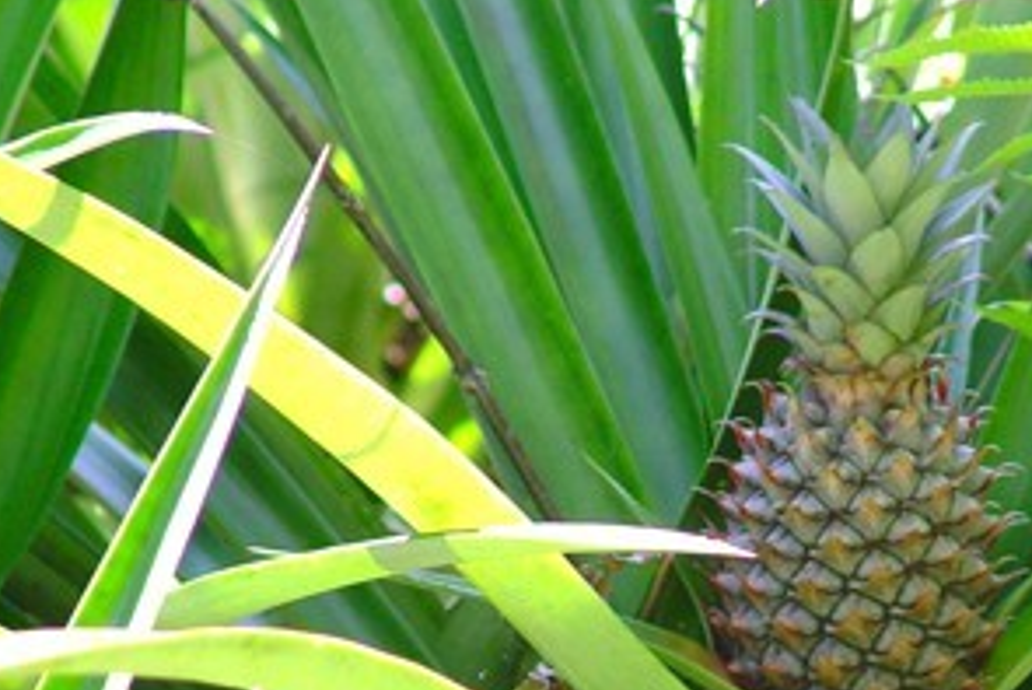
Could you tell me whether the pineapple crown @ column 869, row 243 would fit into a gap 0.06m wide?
No
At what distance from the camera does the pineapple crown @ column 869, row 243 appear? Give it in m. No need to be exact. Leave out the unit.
1.6
